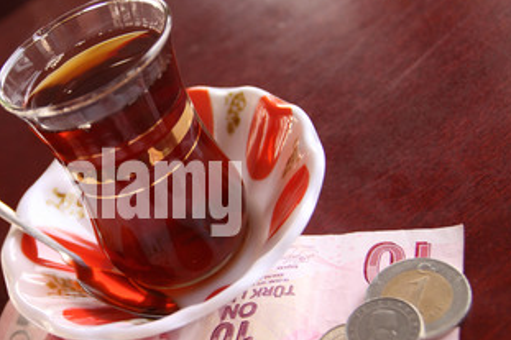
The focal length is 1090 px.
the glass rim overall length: 1.9 inches
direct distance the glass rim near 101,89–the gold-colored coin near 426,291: 4.1 inches
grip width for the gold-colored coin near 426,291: 1.0 inches
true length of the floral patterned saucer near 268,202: 4.0 inches
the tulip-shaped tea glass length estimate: 3.3 inches
